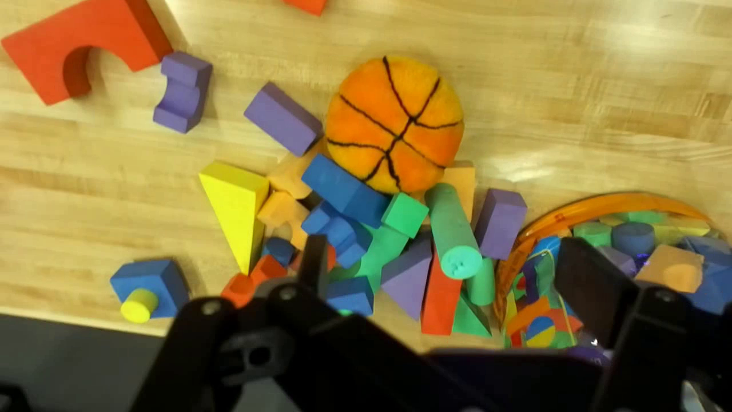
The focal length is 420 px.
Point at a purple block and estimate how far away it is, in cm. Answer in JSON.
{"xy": [275, 112], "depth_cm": 45.1}
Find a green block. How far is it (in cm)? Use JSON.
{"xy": [405, 213], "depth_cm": 43.6}
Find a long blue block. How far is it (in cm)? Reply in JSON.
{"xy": [153, 275], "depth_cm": 56.9}
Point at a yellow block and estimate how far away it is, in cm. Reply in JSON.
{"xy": [237, 189], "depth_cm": 49.3}
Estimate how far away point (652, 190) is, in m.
0.504
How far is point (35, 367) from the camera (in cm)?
236.9
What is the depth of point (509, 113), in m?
0.470
